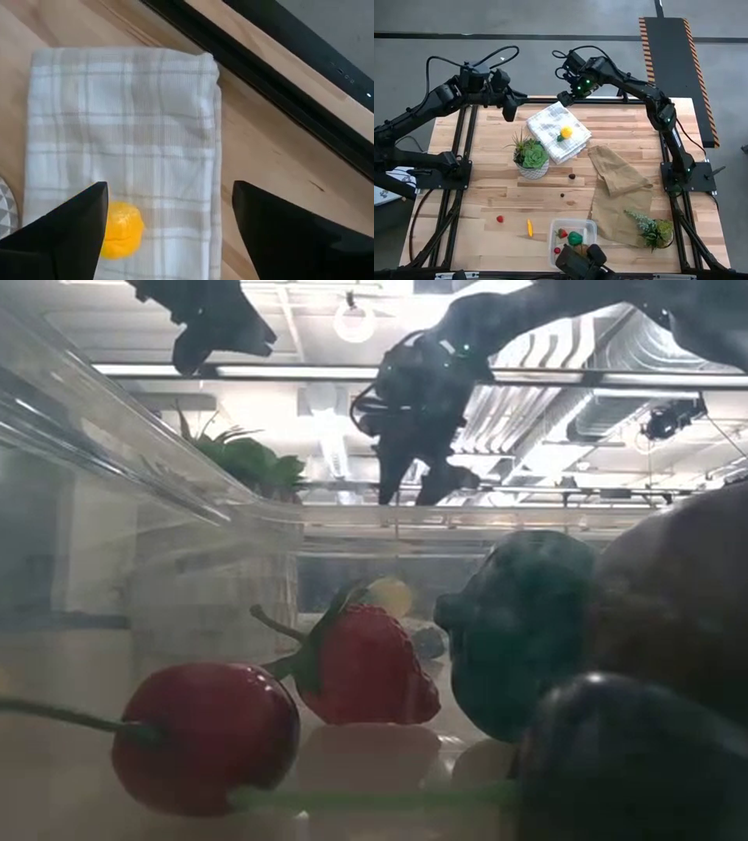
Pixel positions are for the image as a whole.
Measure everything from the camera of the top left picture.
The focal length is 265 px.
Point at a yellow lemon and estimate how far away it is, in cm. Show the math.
Location: (120, 230)
Opposite edges: (119, 258), (128, 202)
Size in the image = sqrt((128 - 119)^2 + (258 - 202)^2) = 57 px
True size: about 4.5 cm
Distance from the camera = focal length * true size / size in the image = 265 * 4.5 / 57 = 20.9 cm
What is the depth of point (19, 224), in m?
0.304
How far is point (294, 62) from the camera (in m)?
0.232
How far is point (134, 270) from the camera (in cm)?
25.4
